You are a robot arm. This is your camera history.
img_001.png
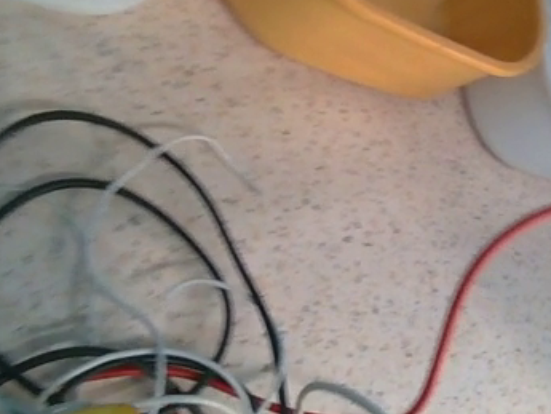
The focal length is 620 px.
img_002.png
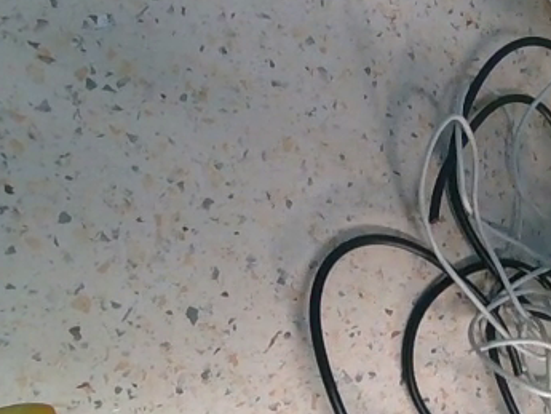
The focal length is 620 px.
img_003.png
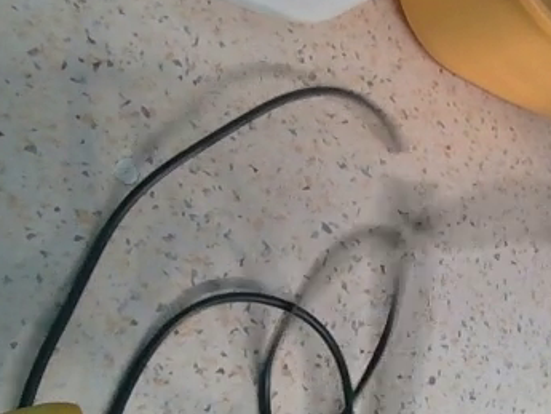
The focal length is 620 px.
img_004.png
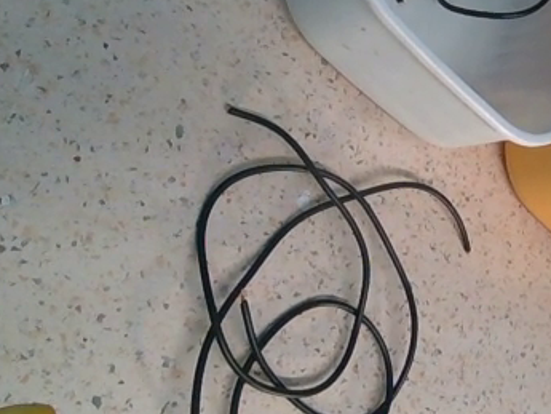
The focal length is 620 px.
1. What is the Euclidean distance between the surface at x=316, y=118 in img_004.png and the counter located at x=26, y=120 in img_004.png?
4.9 inches
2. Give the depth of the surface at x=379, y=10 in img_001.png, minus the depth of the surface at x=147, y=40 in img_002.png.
2.7 inches
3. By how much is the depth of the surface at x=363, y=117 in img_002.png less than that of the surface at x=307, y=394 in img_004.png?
2.6 inches
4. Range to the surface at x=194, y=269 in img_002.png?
6.4 inches
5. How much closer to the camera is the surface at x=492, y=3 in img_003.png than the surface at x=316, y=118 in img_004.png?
2.7 inches
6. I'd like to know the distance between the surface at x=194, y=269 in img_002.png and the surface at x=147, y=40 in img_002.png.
2.3 inches
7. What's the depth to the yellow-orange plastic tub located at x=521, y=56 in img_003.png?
9.5 inches
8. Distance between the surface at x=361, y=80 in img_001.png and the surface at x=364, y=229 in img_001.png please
2.8 inches
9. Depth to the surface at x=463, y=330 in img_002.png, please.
8.1 inches
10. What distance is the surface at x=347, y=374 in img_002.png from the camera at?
7.2 inches
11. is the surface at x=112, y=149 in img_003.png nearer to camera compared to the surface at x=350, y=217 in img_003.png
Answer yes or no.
yes
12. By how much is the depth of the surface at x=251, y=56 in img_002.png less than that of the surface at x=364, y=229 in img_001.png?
4.4 inches
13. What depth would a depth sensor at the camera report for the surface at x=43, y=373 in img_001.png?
7.8 inches
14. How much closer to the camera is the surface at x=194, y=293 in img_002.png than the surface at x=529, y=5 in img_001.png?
5.4 inches
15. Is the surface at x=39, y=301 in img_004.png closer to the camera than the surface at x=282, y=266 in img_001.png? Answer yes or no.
yes
